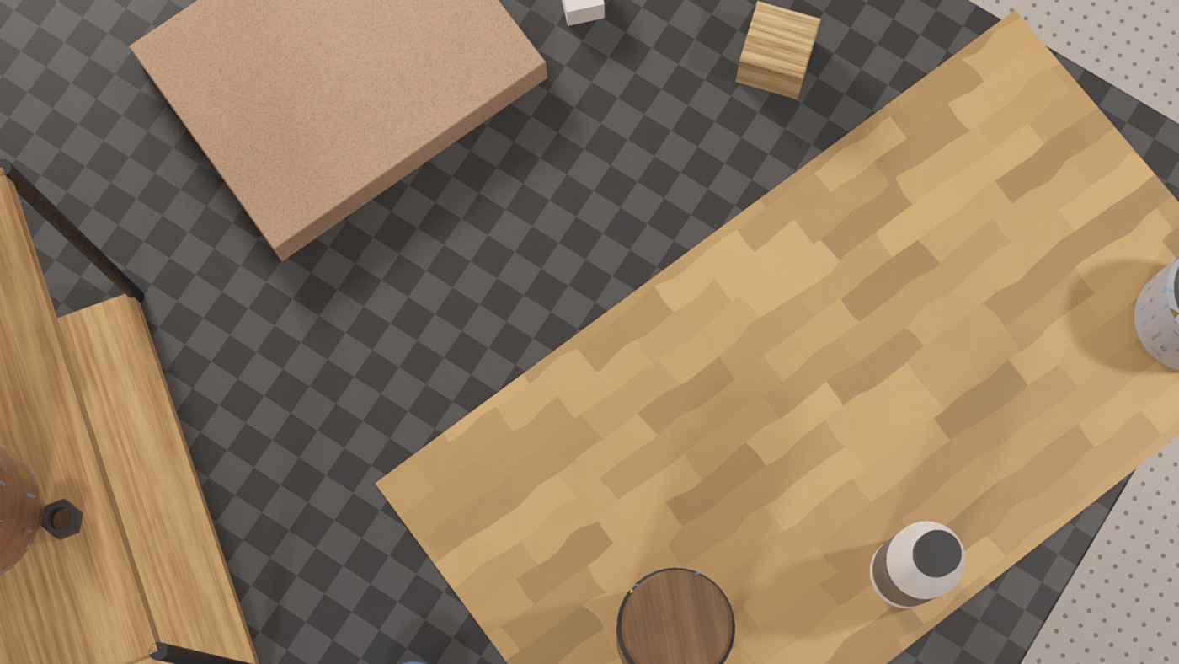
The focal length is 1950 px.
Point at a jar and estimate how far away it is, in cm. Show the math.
Pixel: (674, 620)
Endpoints: (618, 615), (733, 615)
Size in the image = 733 − 618 = 115 px
Actual size ≈ 7.4 cm
Depth = focal length × actual size / size in the image = 1950 × 7.4 / 115 = 125.5 cm
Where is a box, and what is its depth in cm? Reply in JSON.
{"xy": [333, 95], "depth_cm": 144.0}
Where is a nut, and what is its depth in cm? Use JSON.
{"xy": [50, 514], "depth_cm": 107.6}
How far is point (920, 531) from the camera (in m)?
1.286
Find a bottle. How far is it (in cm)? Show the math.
Pixel: (918, 564)
Endpoints: (900, 531), (934, 598)
Size in the image = √((934 − 900)² + (598 − 531)²) = 75 px
Actual size ≈ 5.0 cm
Depth = focal length × actual size / size in the image = 1950 × 5.0 / 75 = 130.0 cm
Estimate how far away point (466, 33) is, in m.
1.449
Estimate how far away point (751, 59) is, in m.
1.430
